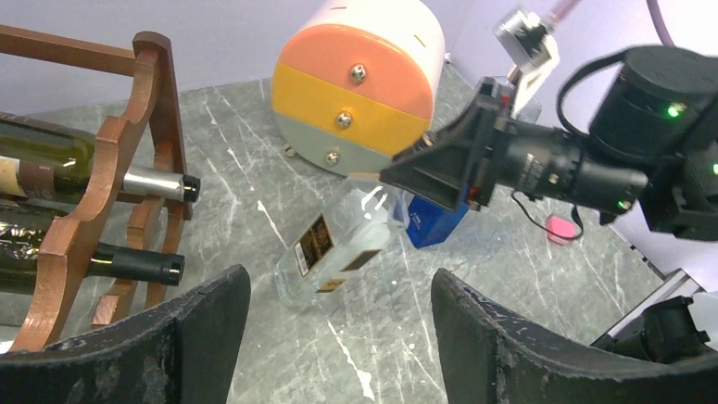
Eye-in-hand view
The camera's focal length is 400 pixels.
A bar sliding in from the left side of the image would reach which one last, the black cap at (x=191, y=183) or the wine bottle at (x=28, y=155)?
the black cap
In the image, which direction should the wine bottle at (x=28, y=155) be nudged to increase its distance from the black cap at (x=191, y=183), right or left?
left
